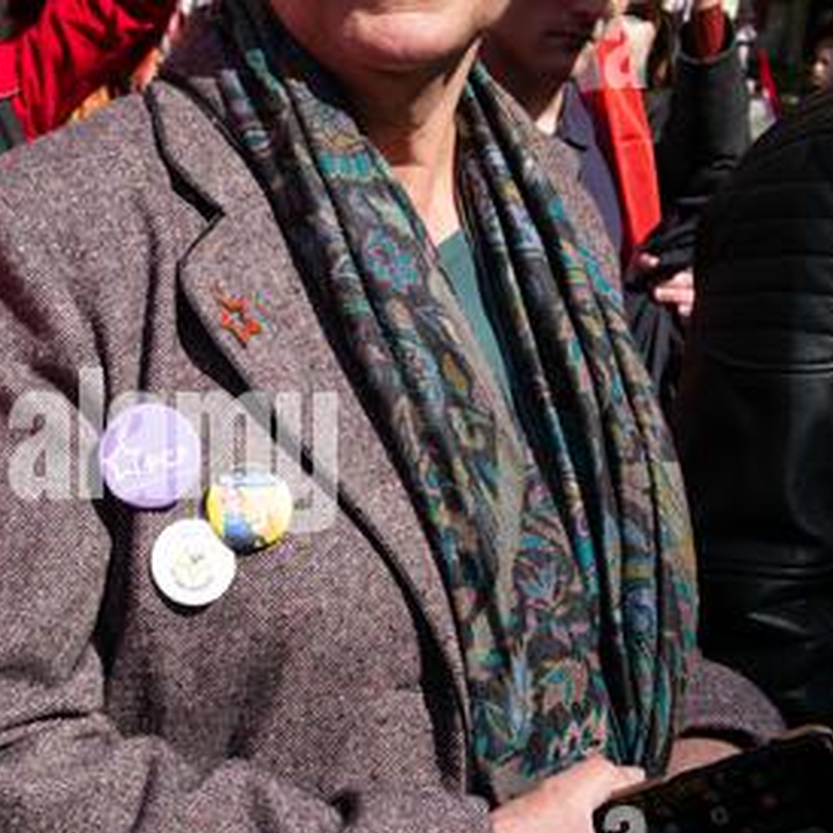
depth of the yellow and blue badge @ 250,509 -> It's 1.25 m away.
Estimate the distance from the camera to the purple button badge @ 150,457. -> Somewhere near 1.24 m.
How much is the distance from the yellow and blue badge @ 250,509 to the brown tweed blazer @ 68,606? -> Somewhere around 0.11 m.
What's the range from the camera to the brown tweed blazer @ 68,606? -> 1.23 m, roughly.
